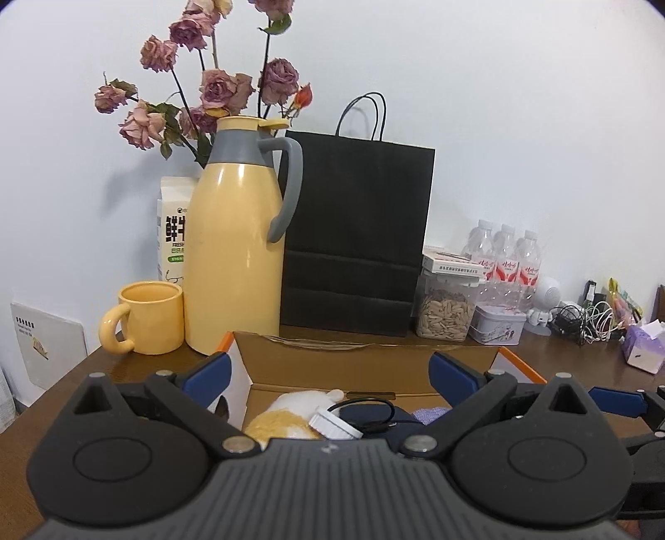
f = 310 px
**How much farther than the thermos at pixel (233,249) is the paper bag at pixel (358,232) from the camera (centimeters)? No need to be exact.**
approx. 15 cm

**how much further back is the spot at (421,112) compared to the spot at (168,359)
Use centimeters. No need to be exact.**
approx. 19 cm

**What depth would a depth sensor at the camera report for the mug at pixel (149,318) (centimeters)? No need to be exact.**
approx. 35 cm

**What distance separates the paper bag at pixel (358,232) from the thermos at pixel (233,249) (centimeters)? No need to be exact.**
approx. 22 cm

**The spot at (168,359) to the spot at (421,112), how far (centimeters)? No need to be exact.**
approx. 63 cm

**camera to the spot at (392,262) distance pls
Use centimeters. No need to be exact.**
approx. 51 cm

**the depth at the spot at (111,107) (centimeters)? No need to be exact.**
approx. 39 cm

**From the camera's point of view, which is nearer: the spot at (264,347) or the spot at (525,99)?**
the spot at (264,347)

